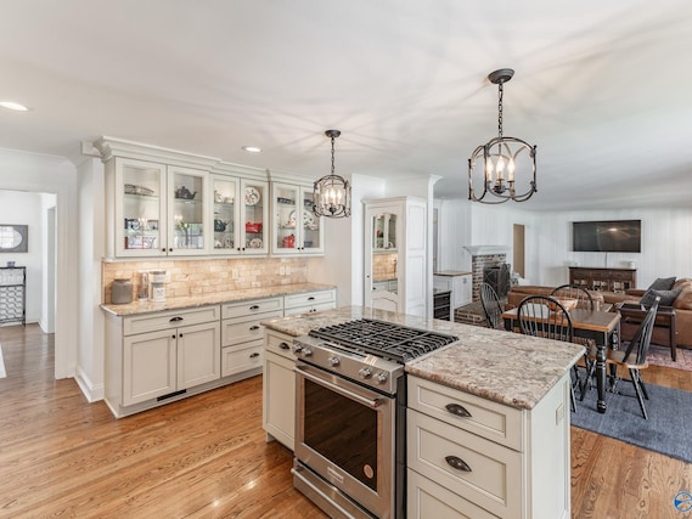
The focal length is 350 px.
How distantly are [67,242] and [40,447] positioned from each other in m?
2.13

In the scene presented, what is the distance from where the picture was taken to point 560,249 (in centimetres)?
964

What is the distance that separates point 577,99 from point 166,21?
7.57 ft

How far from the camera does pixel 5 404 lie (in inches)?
133

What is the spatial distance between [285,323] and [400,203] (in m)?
2.29

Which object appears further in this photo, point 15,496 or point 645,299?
point 645,299

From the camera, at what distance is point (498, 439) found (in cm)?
132

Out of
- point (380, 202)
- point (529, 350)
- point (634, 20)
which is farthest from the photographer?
point (380, 202)

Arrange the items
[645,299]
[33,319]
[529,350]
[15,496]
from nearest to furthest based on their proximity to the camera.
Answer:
1. [529,350]
2. [15,496]
3. [645,299]
4. [33,319]

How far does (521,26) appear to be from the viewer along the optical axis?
1413mm

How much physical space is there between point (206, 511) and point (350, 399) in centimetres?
108

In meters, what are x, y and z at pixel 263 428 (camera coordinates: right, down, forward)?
(-0.64, 1.32, 2.76)

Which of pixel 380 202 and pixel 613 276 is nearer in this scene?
pixel 380 202

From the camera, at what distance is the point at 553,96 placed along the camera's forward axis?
2124 mm

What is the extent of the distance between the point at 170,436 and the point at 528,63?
3455mm

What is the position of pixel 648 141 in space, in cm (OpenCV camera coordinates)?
(275, -107, 305)

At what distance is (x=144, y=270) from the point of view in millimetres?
3702

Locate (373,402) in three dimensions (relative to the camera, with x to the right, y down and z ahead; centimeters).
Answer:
(14, 69, 168)

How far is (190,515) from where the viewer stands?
6.49ft

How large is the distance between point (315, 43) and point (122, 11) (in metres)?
0.76

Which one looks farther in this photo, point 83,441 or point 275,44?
point 83,441

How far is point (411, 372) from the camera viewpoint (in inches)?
63.2

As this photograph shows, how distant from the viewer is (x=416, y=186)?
4567 mm
